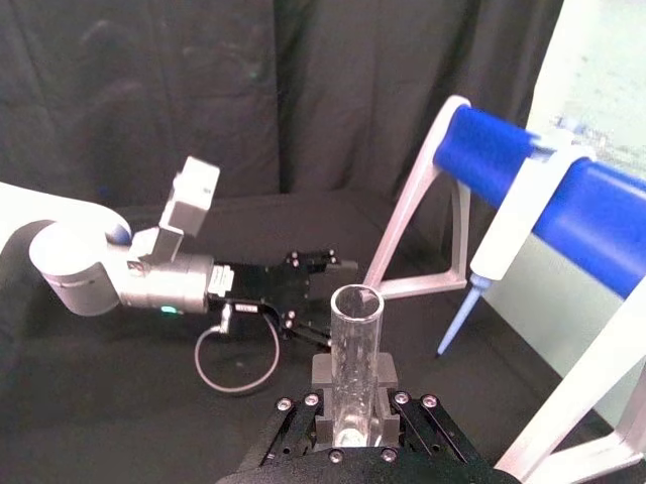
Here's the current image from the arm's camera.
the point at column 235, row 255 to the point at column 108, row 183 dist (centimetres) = 29.0
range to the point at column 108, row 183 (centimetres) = 71.3
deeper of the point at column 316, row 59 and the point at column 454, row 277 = point at column 316, row 59
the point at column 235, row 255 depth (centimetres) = 63.4
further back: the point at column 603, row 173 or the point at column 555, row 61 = point at column 555, row 61
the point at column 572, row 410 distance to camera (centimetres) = 27.9
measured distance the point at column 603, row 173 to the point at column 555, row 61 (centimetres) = 57.3
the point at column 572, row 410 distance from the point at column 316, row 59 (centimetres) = 63.5
